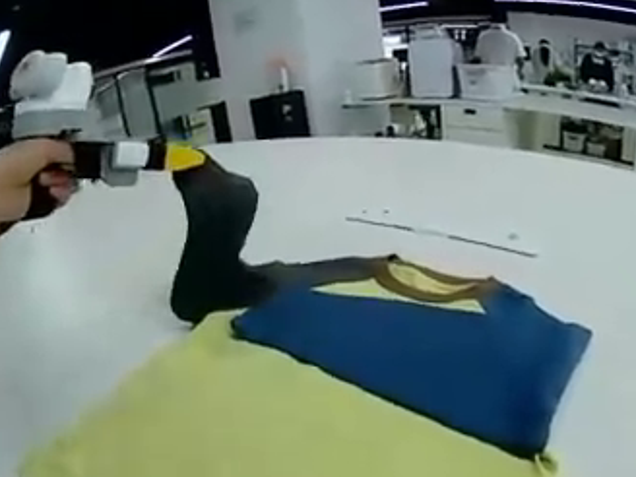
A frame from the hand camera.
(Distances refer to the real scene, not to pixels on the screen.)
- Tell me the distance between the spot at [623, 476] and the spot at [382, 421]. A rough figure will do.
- about 0.17 metres
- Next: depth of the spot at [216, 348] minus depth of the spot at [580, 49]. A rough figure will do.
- about -4.54 metres
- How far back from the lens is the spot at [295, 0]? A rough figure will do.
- about 2.62 metres
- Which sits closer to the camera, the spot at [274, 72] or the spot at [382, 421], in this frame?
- the spot at [382, 421]
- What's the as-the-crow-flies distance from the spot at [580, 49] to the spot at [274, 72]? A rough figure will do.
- about 4.98 metres
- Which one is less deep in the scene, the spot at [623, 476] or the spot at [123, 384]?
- the spot at [623, 476]
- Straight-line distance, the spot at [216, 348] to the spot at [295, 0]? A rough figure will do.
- about 2.91 metres
